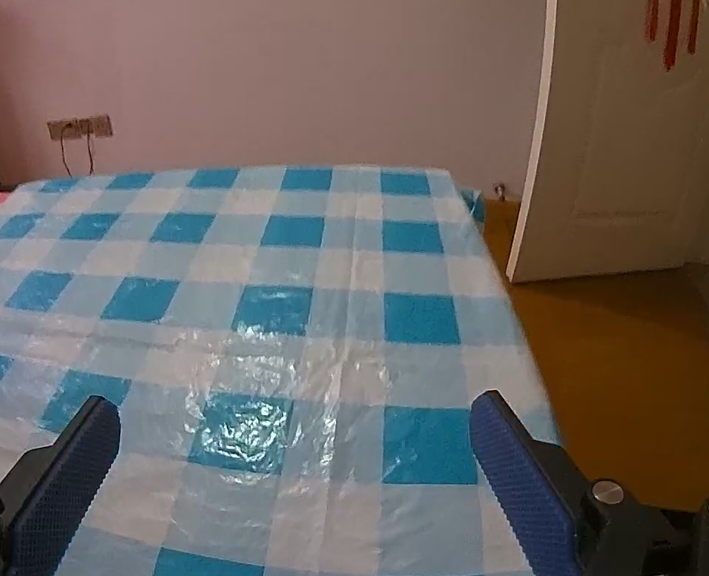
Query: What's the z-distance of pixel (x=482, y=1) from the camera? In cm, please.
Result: That's 115.2cm.
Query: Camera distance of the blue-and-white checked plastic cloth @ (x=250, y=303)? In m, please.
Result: Roughly 0.352m from the viewpoint.
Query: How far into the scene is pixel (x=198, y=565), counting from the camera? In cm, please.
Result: I'd estimate 19.3cm.
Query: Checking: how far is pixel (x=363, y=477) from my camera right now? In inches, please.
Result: Roughly 9.6in from the viewpoint.
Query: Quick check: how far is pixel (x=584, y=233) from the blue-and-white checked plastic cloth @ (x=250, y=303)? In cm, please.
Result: approx 117.2cm
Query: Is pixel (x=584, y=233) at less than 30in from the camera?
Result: no
